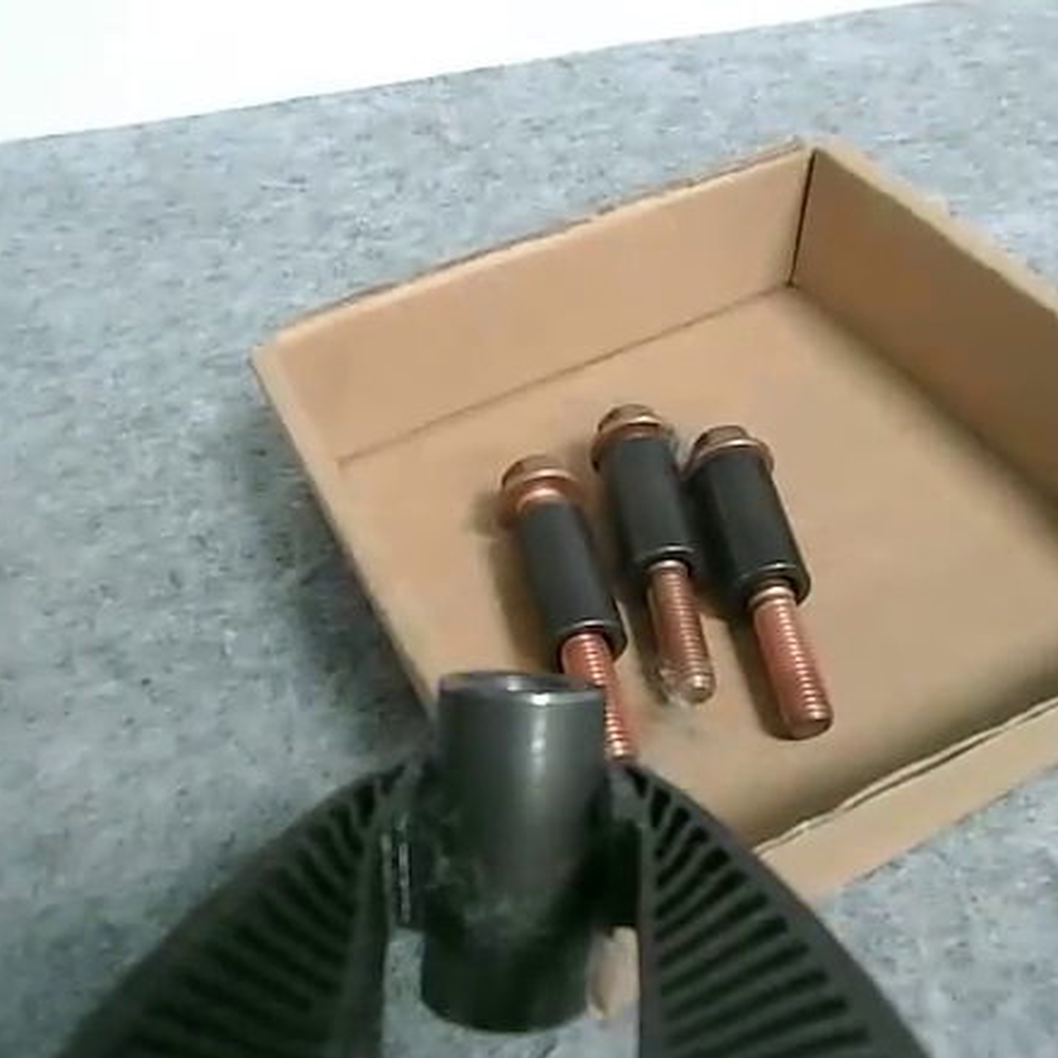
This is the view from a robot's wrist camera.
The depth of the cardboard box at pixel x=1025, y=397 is 244 millimetres.
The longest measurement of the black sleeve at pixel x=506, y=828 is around 36 millimetres.
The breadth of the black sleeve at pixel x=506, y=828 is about 21 millimetres.
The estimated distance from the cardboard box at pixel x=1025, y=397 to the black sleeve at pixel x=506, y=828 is 185 millimetres.
